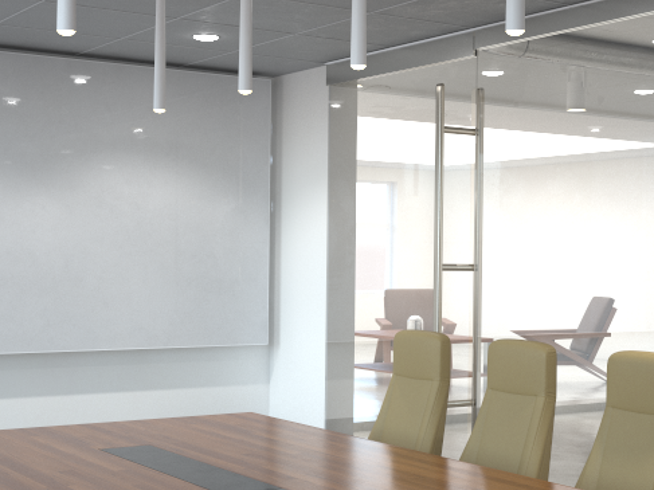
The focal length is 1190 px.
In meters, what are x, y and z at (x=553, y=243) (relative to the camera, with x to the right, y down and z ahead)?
(1.55, -0.01, 8.13)

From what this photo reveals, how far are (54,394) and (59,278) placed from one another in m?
1.02

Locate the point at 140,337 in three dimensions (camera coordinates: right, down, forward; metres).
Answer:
(-1.63, 0.81, 10.37)

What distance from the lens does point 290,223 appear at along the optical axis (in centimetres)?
1106

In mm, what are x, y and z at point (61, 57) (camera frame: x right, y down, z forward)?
(-2272, -1605, 10197)

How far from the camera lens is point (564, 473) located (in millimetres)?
8003

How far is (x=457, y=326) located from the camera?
8.97 meters

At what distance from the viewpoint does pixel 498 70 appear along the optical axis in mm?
8626

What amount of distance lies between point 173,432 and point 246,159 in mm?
5199

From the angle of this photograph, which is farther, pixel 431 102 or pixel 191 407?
pixel 191 407

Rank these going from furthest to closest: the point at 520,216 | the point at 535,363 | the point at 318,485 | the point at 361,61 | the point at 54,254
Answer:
the point at 54,254
the point at 520,216
the point at 535,363
the point at 361,61
the point at 318,485

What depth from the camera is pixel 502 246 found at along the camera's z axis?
28.1 ft

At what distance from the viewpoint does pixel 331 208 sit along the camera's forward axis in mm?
10433

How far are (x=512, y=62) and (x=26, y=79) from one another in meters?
4.01

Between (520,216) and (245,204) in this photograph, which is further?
(245,204)

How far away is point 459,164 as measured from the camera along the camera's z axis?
898cm

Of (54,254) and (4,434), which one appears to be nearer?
(4,434)

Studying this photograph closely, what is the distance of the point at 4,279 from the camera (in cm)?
971

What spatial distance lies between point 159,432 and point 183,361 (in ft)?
15.7

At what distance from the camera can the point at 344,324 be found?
1023cm

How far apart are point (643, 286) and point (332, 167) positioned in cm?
366

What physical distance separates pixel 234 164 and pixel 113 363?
82.6 inches

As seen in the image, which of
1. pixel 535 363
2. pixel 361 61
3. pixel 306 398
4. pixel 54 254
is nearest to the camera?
pixel 361 61
